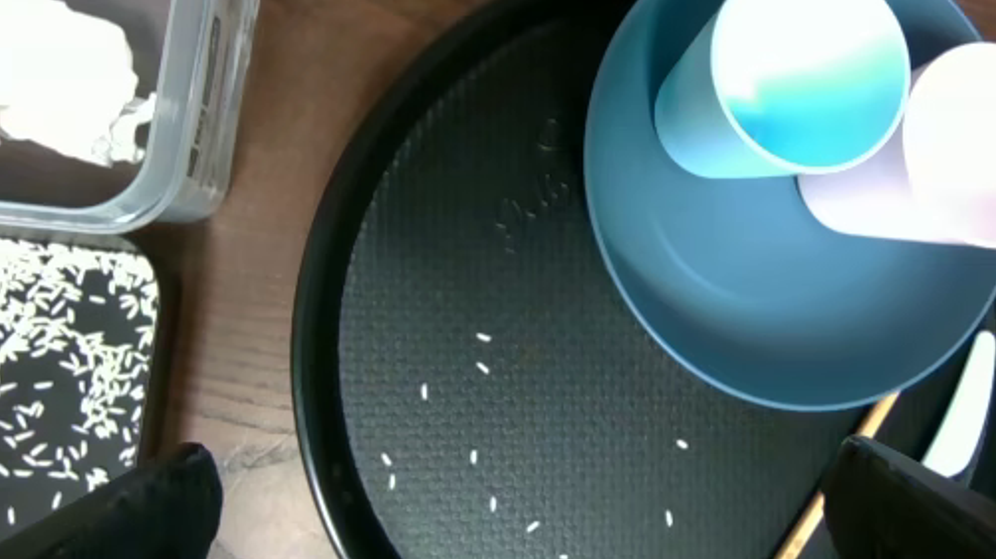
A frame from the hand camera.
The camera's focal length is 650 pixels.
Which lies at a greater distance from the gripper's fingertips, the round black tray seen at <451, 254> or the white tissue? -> The white tissue.
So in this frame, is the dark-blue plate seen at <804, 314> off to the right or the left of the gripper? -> Right.
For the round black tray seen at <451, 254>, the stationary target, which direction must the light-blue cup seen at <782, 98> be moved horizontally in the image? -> Left.
